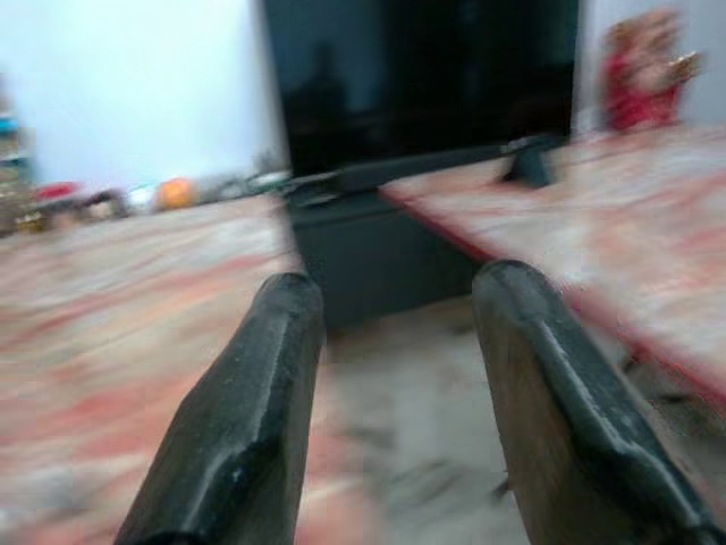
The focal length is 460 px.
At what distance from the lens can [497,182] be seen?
0.797 metres

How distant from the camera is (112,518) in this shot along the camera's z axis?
240mm

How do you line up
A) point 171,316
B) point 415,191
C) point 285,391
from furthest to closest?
point 415,191
point 171,316
point 285,391

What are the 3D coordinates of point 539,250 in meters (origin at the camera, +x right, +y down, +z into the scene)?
(0.188, -0.024, 0.497)

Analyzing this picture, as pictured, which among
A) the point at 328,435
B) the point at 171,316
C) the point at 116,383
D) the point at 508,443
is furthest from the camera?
the point at 171,316

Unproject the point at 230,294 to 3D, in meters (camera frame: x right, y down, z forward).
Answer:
(-0.145, 0.024, 0.487)

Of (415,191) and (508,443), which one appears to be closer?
(508,443)

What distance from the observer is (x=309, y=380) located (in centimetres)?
8.1

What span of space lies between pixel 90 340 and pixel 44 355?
0.121ft

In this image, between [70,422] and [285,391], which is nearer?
[285,391]

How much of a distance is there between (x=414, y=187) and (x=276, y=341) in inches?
30.90

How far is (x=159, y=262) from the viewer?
2.009ft

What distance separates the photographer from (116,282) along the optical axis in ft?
1.843

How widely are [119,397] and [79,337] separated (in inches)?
5.34

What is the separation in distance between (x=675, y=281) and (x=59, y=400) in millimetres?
517

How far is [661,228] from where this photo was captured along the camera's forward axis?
20.07 inches

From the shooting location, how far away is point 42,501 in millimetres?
254

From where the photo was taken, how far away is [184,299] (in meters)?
0.492

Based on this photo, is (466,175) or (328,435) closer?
(328,435)

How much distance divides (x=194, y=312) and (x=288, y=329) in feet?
1.359

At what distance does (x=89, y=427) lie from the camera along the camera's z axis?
311 millimetres

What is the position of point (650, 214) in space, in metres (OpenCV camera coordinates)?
(0.348, -0.071, 0.557)

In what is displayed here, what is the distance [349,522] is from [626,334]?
10.32 inches
